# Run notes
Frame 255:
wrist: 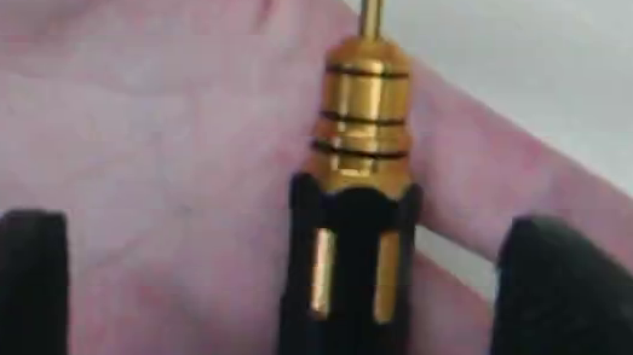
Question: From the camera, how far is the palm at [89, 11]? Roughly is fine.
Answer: 6 inches.

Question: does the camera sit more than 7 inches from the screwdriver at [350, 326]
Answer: No.

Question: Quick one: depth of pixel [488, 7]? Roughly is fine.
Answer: 10 inches.

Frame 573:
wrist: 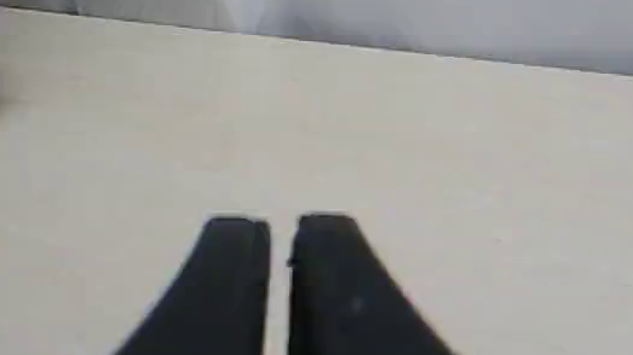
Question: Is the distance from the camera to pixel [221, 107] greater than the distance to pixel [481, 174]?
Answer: Yes.

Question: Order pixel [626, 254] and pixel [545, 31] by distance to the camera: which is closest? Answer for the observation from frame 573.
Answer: Pixel [626, 254].

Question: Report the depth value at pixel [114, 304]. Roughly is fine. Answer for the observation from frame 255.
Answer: 6 inches.

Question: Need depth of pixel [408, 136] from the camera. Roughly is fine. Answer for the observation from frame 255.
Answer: 6 inches.

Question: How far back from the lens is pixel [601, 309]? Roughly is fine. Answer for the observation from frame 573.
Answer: 20 inches.

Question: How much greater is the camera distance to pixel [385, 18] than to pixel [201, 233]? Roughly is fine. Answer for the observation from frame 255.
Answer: 4 inches.

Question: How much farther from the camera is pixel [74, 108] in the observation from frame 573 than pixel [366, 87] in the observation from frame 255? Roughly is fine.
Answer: 25 inches.

